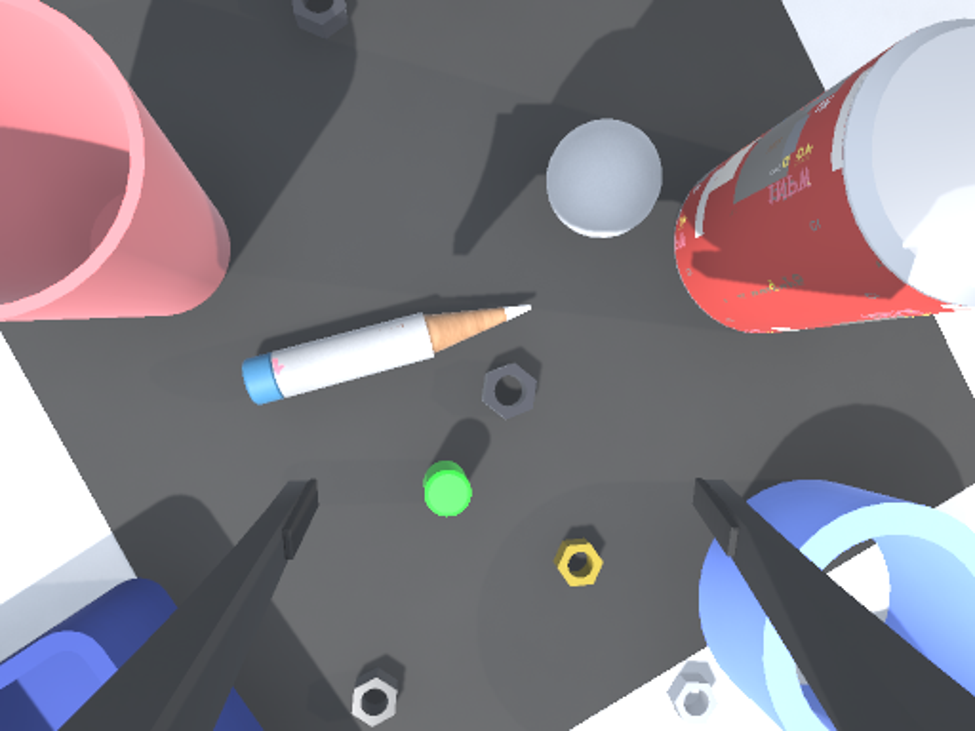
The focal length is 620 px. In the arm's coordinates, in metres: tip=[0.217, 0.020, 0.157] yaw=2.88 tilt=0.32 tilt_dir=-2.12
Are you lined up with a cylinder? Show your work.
Cylinder: at (446, 488)
Spot straight below the gripper: (465, 438)
Gap right in the image ≈ -0.009 m
Gap up in the image ≈ -0.015 m
Image right, in the arm's axes = (cos(yaw), sin(yaw)) = (cos(2.88), sin(2.88)) = (-0.966, 0.259)
Image up, in the arm's axes = (-sin(yaw), cos(yaw)) = (-0.259, -0.966)
Move = gap right * image right + gap up * image up = -0.009 * (-0.966, 0.259) + (-0.015) * (-0.259, -0.966) = (0.013, 0.012) m
Goal = tip + move = (0.217, 0.020) + (0.013, 0.012) = (0.230, 0.032) m
Length of the move = sqrt(0.013^2 + 0.012^2) = 0.018 m
Lined up (within 0.02 m)? 0.018 < 0.02, so yes
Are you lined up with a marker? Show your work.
Marker: at (364, 351)
Spot straight below the gripper: (465, 438)
Gap right in the image ≈ -0.039 m
Gap up in the image ≈ 0.034 m
Image right, in the arm's axes = (cos(yaw), sin(yaw)) = (cos(2.88), sin(2.88)) = (-0.966, 0.259)
Image up, in the arm's axes = (-sin(yaw), cos(yaw)) = (-0.259, -0.966)
Move = gap right * image right + gap up * image up = -0.039 * (-0.966, 0.259) + 0.034 * (-0.259, -0.966) = (0.029, -0.043) m
Goal = tip + move = (0.217, 0.020) + (0.029, -0.043) = (0.246, -0.023) m
Length of the move = sqrt(0.029^2 + (-0.043)^2) = 0.052 m
Lined up (within 0.02 m)? 0.052 >= 0.02, so no
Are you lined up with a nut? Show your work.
Nut: at (524, 398)
Spot straight below the gripper: (465, 438)
Gap right in the image ≈ 0.022 m
Gap up in the image ≈ 0.016 m
Image right, in the arm's axes = (cos(yaw), sin(yaw)) = (cos(2.88), sin(2.88)) = (-0.966, 0.259)
Image up, in the arm's axes = (-sin(yaw), cos(yaw)) = (-0.259, -0.966)
Move = gap right * image right + gap up * image up = 0.022 * (-0.966, 0.259) + 0.016 * (-0.259, -0.966) = (-0.025, -0.010) m
Goal = tip + move = (0.217, 0.020) + (-0.025, -0.010) = (0.192, 0.010) m
Length of the move = sqrt((-0.025)^2 + (-0.010)^2) = 0.027 m
Lined up (within 0.02 m)? 0.027 >= 0.02, so no
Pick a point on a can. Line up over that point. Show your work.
Can: at (846, 200)
Spot straight below the gripper: (465, 438)
Gap right in the image ≈ 0.087 m
Gap up in the image ≈ 0.069 m
Image right, in the arm's axes = (cos(yaw), sin(yaw)) = (cos(2.88), sin(2.88)) = (-0.966, 0.259)
Image up, in the arm's axes = (-sin(yaw), cos(yaw)) = (-0.259, -0.966)
Move = gap right * image right + gap up * image up = 0.087 * (-0.966, 0.259) + 0.069 * (-0.259, -0.966) = (-0.102, -0.044) m
Goal = tip + move = (0.217, 0.020) + (-0.102, -0.044) = (0.115, -0.024) m
Length of the move = sqrt((-0.102)^2 + (-0.044)^2) = 0.111 m
Lined up to begin with (within 0.02 m)? 0.111 >= 0.02, so no
